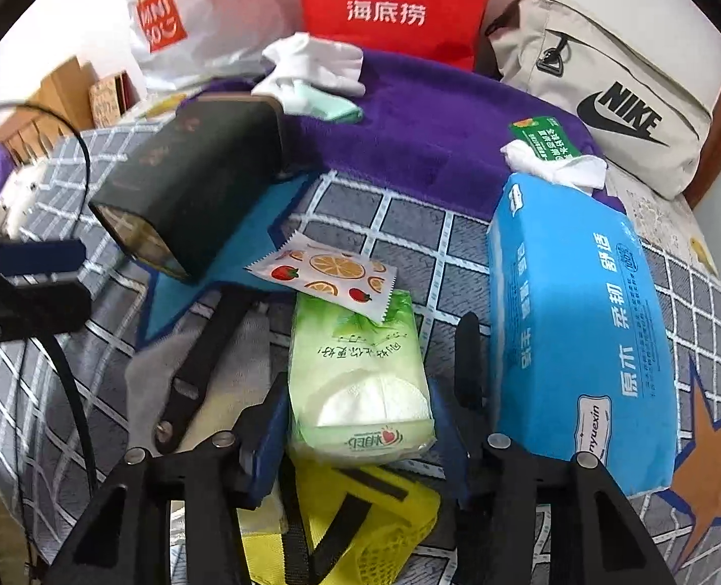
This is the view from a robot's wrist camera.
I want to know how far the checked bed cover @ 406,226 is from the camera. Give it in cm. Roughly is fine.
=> 19 centimetres
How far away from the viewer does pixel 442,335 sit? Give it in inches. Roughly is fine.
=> 6 inches
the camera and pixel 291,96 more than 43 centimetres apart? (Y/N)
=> N
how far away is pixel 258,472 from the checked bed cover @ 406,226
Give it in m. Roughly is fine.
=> 0.16 metres
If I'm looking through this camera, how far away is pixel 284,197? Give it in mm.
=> 201 millimetres
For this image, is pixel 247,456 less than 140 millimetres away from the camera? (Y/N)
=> Y
